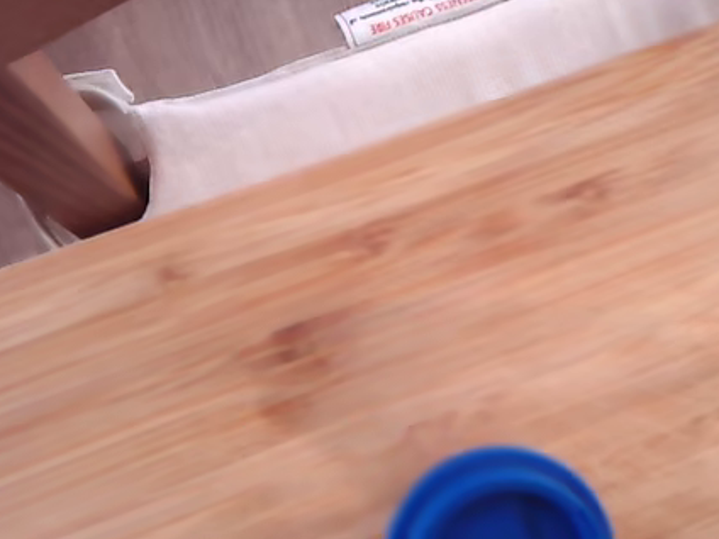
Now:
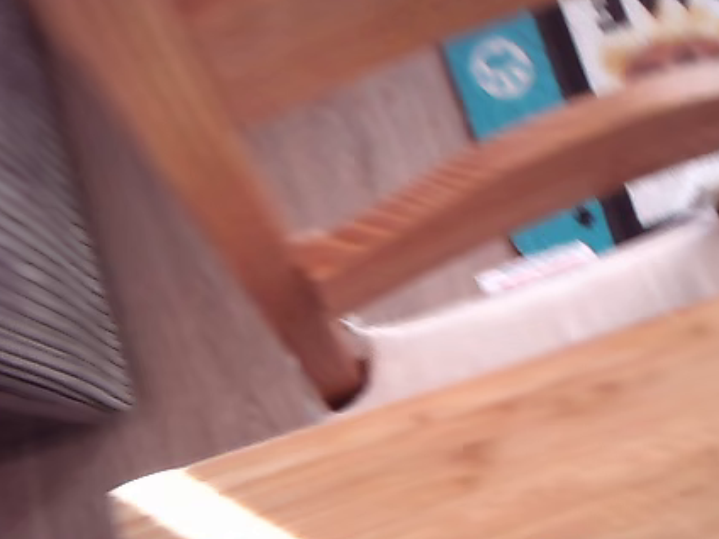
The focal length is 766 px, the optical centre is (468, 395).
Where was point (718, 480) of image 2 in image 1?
out of view
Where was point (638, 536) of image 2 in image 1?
[644, 501]
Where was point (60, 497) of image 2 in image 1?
out of view
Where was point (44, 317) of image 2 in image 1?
out of view
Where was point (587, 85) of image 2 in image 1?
out of view
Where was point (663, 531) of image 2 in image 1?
[693, 487]
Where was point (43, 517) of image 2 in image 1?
out of view
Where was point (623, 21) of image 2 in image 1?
out of view
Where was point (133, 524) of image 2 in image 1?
out of view
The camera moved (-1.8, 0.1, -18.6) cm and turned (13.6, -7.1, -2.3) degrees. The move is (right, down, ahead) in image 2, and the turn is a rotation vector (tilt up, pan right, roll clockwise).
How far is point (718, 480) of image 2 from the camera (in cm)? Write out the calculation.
Match in image 1: out of view, so can't triangulate
Depth by eye: about 34.1 cm
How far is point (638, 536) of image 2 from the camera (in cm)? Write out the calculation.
Match in image 1: (644, 501)
Lens distortion: small
Without the rotation = (644, 501) rotated by (-13.6, 7.1, 2.3) degrees = (755, 715)
Parallax in y = 715 - 536 = 179 px
Pixels from centre = 715 - 395 = 320 px
Depth = (focal length * move down - pixels from centre * move ahead) / parallax = (766 * 0.1 - 320 * (-18.6)) / 179 = (76.6 - (-5952)) / 179 = 6028.6 / 179 = 33.7 cm
